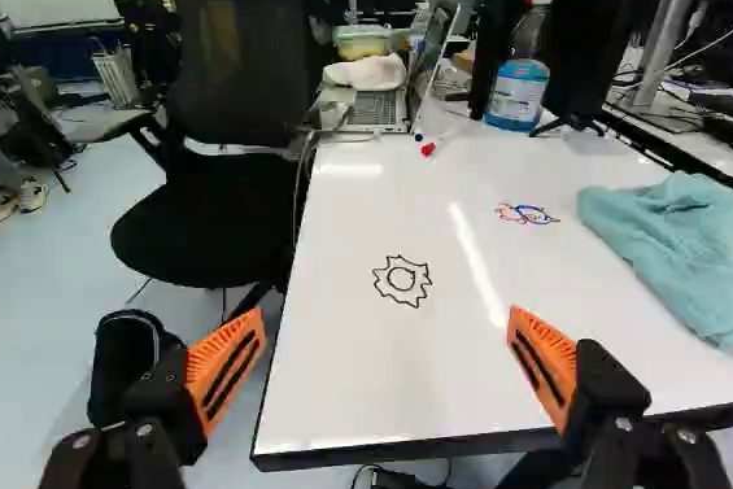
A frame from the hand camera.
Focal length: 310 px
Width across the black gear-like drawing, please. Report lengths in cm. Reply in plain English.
Approximately 6 cm.
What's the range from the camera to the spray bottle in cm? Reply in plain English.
61 cm.
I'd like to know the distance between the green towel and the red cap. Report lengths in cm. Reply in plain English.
Somewhere around 39 cm.
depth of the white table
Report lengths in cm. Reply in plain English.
22 cm or so.
